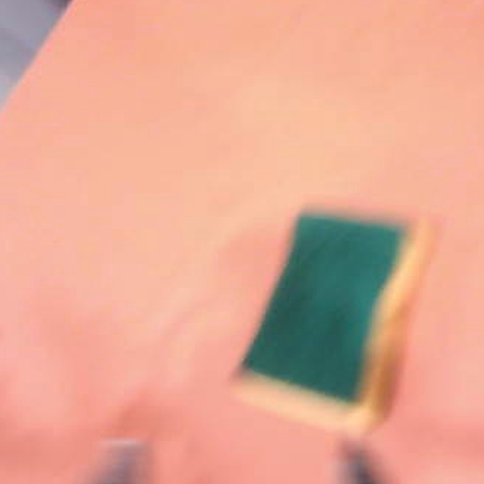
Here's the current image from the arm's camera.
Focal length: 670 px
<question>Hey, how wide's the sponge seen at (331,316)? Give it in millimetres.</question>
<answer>69 mm</answer>
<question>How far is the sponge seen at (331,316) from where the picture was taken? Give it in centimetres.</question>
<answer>33.2 cm</answer>
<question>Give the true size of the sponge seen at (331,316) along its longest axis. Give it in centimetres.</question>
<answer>10.8 cm</answer>
